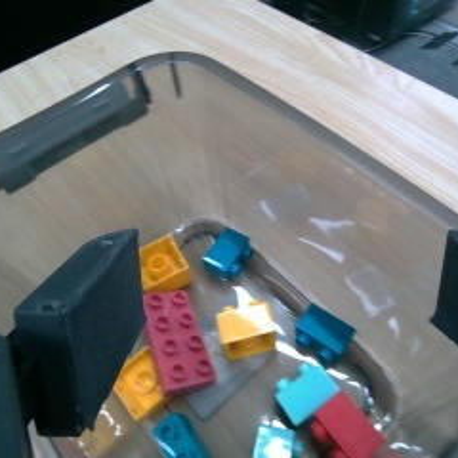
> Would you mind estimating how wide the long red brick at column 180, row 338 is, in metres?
roughly 0.030 m
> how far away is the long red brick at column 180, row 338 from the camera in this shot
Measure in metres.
I'd estimate 0.246 m.
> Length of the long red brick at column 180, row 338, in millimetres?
Probably 64 mm.
